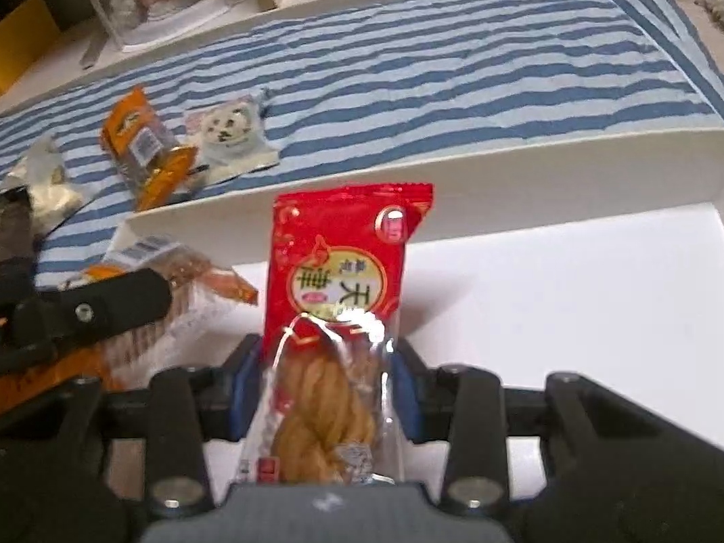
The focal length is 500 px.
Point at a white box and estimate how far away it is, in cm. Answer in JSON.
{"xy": [656, 264], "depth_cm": 19.9}
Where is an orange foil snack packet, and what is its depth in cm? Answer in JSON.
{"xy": [152, 160], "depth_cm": 29.6}
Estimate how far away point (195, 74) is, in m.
0.40
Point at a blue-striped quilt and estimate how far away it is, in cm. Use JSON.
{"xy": [562, 57], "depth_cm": 28.5}
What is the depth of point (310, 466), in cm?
11.3
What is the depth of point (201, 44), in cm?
45.6
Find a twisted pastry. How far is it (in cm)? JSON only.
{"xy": [325, 417], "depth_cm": 12.0}
